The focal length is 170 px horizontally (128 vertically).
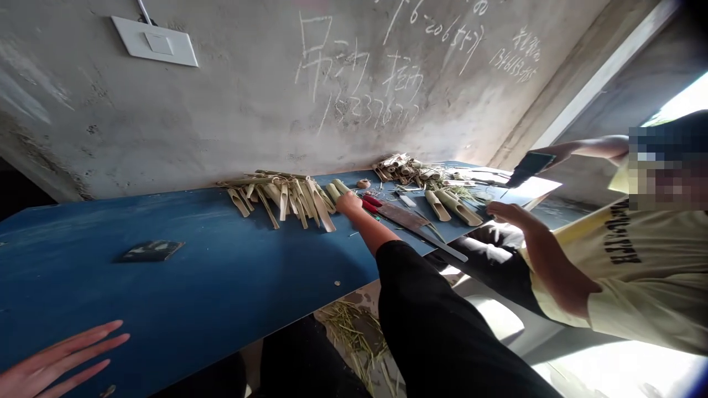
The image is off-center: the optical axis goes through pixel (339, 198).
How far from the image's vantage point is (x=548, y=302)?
0.603 metres

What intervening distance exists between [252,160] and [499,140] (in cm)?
205.7

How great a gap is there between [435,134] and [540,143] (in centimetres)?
107.5

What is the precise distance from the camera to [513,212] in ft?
1.643

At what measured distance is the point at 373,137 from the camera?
85.6 cm

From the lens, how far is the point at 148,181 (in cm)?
54.3

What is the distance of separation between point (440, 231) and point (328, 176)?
534 mm

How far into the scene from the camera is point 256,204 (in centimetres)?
50.9

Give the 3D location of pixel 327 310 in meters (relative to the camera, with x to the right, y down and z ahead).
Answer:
(-0.064, 0.782, 0.915)

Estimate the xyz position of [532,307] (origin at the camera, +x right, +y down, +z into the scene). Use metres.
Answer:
(0.696, 0.518, 0.621)

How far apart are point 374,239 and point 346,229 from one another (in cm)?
12.2

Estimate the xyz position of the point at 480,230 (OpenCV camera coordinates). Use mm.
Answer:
(825, 248, 1010)

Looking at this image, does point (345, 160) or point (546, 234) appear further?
point (345, 160)

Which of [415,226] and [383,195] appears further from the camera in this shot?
[383,195]

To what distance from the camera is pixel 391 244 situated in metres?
0.282

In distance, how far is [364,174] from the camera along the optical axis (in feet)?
2.892

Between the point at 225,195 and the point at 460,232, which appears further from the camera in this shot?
the point at 225,195

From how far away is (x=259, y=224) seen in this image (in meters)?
0.430

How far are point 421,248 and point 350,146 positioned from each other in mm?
648

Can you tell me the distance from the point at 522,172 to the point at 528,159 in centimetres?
5.4

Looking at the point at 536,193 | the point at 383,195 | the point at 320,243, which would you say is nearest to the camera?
the point at 320,243

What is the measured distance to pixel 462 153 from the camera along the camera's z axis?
55.89 inches

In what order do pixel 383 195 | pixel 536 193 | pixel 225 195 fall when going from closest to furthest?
pixel 225 195 → pixel 383 195 → pixel 536 193
